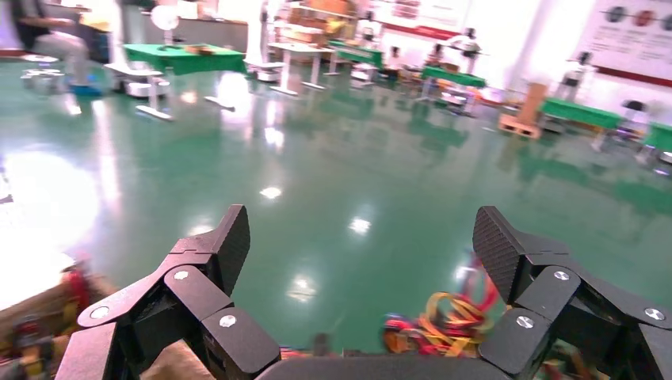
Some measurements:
Query: Tell me which of pixel (514, 30) and pixel (394, 55) is more distant from the lens.
Result: Pixel (394, 55) is farther.
Query: depth of pixel (100, 30)
Use feet.
Result: Depth: 12.8 ft.
Query: Does pixel (625, 53) sit beyond the 20 ft mark from the camera?
Result: No.
Query: Is pixel (208, 33) or is pixel (178, 188) the farther one from the camera?
Result: Pixel (208, 33), it's more distant.
Query: How far do you reckon pixel (178, 188) is from pixel (100, 30) (feet)?
Result: Just about 10.0 ft.
Query: What depth does the camera see pixel (38, 313) at (feet)?
Result: Looks like 1.3 ft.
